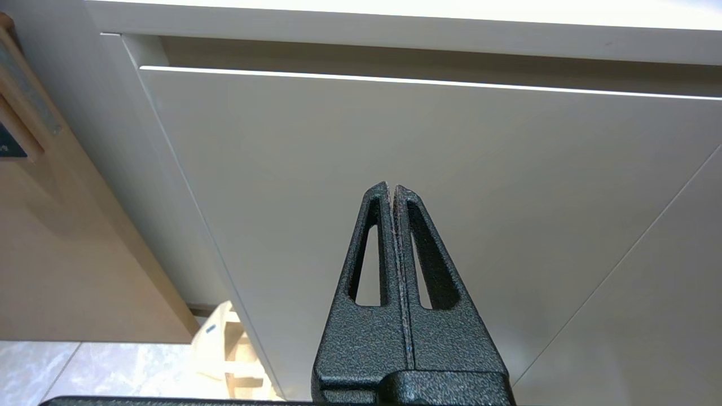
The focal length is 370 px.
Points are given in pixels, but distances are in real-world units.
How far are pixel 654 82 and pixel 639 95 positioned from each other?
1.2 cm

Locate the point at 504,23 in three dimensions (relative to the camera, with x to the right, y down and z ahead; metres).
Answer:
(0.071, -0.093, 0.182)

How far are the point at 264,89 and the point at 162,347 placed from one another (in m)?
0.750

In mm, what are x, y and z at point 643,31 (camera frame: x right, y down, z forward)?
(141, -88, 182)

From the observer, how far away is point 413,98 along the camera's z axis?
216 mm

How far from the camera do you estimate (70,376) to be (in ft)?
2.415

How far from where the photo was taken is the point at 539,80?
8.21 inches

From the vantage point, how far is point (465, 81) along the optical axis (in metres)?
0.212

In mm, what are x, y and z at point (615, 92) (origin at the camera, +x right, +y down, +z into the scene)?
(144, -66, 206)

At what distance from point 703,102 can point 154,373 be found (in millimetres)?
903

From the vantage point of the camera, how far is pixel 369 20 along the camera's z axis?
18.7 cm

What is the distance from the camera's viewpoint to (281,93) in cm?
22.0

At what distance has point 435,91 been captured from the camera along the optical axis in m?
0.212

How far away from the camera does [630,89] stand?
0.209m

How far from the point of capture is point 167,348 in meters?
0.766
